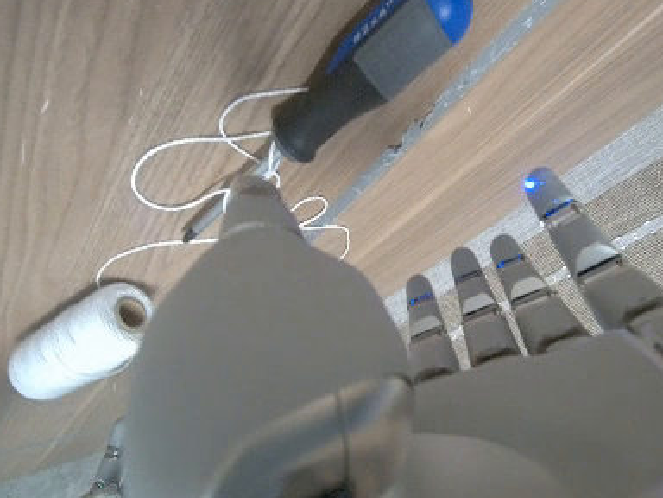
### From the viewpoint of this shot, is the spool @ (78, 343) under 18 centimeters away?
No

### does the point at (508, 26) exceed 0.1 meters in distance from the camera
Yes

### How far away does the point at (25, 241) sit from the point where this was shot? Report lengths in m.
0.243 meters

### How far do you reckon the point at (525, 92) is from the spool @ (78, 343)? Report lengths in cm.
37.1 centimeters

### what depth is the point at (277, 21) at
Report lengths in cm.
17.4 centimeters

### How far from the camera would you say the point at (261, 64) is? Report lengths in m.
0.189 meters

